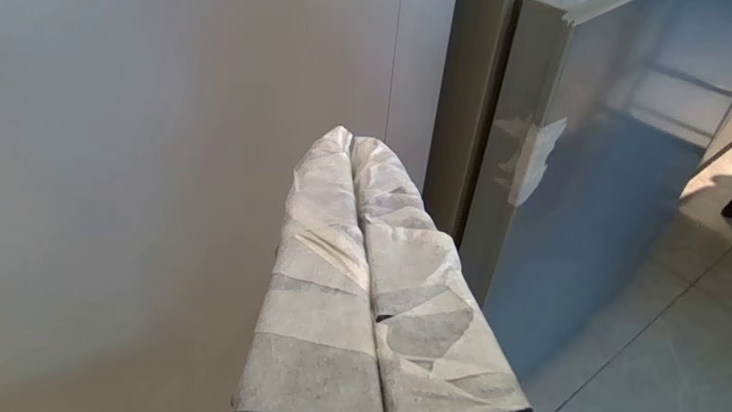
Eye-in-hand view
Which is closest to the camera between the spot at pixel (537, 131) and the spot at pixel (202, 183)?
spot at pixel (202, 183)
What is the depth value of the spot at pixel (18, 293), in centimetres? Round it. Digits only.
36
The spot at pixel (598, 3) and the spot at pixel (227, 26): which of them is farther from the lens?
spot at pixel (598, 3)
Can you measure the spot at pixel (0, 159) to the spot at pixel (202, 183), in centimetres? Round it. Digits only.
14
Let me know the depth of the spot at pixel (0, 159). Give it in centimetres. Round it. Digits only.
30
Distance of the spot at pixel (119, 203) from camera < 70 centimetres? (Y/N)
Y.
